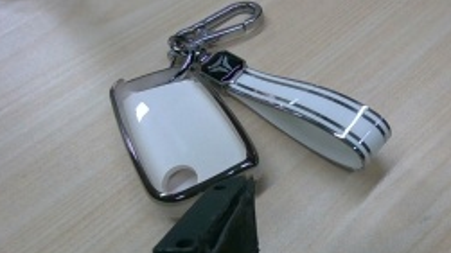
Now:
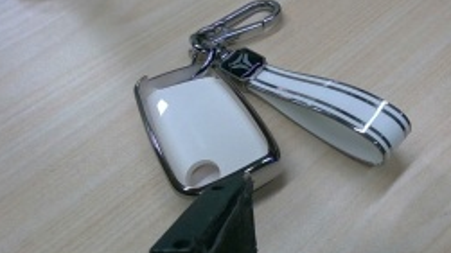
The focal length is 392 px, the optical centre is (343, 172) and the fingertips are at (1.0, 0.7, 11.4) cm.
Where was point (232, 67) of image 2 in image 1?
[212, 70]
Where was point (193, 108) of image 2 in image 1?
[171, 112]
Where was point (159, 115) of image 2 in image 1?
[136, 119]
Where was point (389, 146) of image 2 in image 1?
[368, 151]
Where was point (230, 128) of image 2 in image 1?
[209, 132]
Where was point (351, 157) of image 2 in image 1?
[331, 161]
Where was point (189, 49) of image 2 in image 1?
[168, 51]
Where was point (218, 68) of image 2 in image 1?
[197, 71]
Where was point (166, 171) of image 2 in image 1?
[141, 176]
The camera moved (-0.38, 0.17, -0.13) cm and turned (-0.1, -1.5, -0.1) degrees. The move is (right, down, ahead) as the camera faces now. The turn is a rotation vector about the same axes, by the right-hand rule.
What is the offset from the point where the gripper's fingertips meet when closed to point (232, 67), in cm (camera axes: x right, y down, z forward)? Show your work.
Same point in image 1: (212, 70)
Lens distortion: small
Without the rotation = (212, 70) rotated by (0.1, 1.5, 0.1) degrees = (223, 70)
Parallax in x = 223 − 232 = -9 px, too small to triangulate
Depth ≈ 17.2 cm
Right of the camera = (x − centre x) × depth / focal length = (232 − 343) × 17.2 / 392 = -4.9 cm
Down from the camera = (y − centre y) × depth / focal length = (67 − 172) × 17.2 / 392 = -4.6 cm
From the fingertips = (right, down, depth) − fingertips = (-4.9, -4.6, 17.2) − (1.0, 0.7, 11.4) = (-5.9, -5.3, 5.8) cm
Between the fingers? no
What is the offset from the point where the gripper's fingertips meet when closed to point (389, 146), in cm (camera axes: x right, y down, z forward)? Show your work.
Same point in image 1: (368, 151)
Lens distortion: small
Without the rotation = (368, 151) rotated by (0.1, 1.5, 0.1) degrees = (378, 150)
Parallax in x = 378 − 389 = -11 px
Pixels from centre = 378 − 343 = 35 px
Depth = (focal length × move right − pixels from centre × move ahead) / parallax = (392 × (-0.38) − 35 × (-0.13)) / (-11) = (-148.96 − (-4.55)) / (-11) = -144.41 / (-11) = 13.1 cm
Right of the camera = (x − centre x) × depth / focal length = (389 − 343) × 13.1 / 392 = 1.5 cm
Down from the camera = (y − centre y) × depth / focal length = (146 − 172) × 13.1 / 392 = -0.9 cm
From the fingertips = (right, down, depth) − fingertips = (1.5, -0.9, 13.1) − (1.0, 0.7, 11.4) = (0.5, -1.6, 1.7) cm
Between the fingers? no
